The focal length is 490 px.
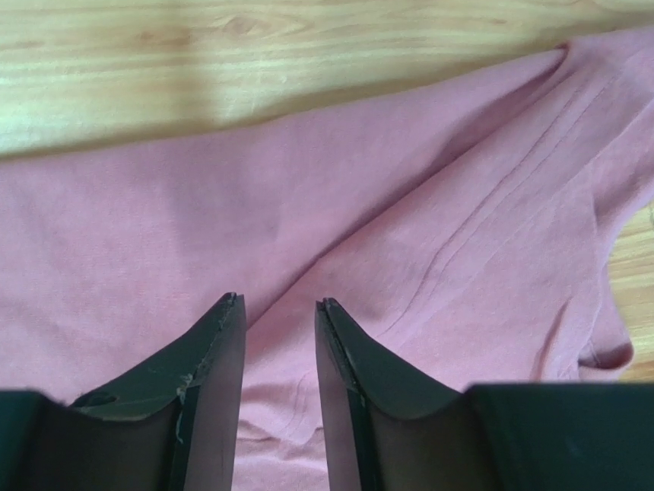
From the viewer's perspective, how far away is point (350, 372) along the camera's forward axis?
0.09 meters

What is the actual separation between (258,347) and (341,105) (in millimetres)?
93

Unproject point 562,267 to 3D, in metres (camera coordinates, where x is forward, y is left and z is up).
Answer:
(0.212, -0.096, -0.009)

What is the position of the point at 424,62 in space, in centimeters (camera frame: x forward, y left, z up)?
(17.7, -3.4, 6.4)

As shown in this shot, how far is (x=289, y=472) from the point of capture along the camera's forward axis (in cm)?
22.7

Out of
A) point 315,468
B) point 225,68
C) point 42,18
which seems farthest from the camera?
point 315,468

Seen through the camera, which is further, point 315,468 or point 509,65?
point 315,468

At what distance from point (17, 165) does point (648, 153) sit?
22.3 cm

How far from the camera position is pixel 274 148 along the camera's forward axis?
6.73 inches

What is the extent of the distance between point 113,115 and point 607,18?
0.18m

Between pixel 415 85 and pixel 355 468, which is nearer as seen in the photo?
pixel 355 468

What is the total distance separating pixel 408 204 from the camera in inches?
7.28

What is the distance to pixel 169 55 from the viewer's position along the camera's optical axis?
148 millimetres

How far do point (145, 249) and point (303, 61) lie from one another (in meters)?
0.09

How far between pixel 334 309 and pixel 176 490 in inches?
2.92

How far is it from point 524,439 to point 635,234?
258mm

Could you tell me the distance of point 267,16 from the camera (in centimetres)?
15.3

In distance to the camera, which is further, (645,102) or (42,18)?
(645,102)

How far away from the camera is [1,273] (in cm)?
15.7

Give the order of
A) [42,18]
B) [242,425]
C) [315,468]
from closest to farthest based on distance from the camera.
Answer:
[42,18], [242,425], [315,468]

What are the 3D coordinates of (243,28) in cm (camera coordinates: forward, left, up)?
(15.2, 2.6, 6.8)

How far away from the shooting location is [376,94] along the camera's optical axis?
17.6 cm

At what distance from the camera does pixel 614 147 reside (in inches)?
7.58
